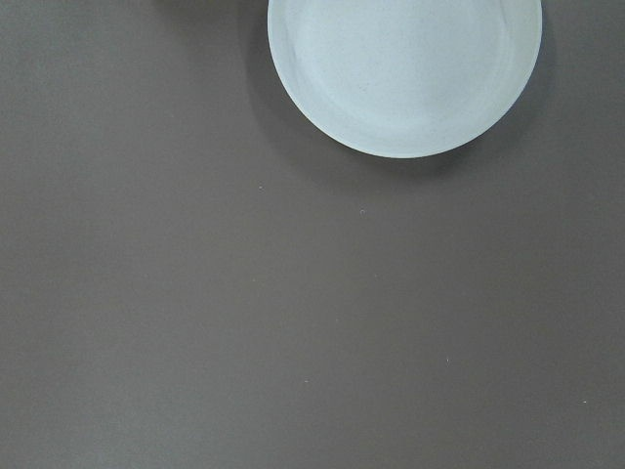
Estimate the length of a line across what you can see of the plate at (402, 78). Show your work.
Real size ~ 18.4 cm
Edge pixels: (280, 79), (528, 79)
Size in the image = 528 - 280 = 248 px
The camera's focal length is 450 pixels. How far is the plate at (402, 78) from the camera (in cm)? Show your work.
Distance from the camera = focal length * real size / size in the image = 450 * 18.4 / 248 = 33.4 cm
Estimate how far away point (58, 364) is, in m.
0.359
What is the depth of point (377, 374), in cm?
35.2
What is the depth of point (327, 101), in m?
0.353
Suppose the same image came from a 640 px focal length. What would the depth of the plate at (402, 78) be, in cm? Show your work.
Distance from the camera = focal length * real size / size in the image = 640 * 18.4 / 248 = 47.5 cm
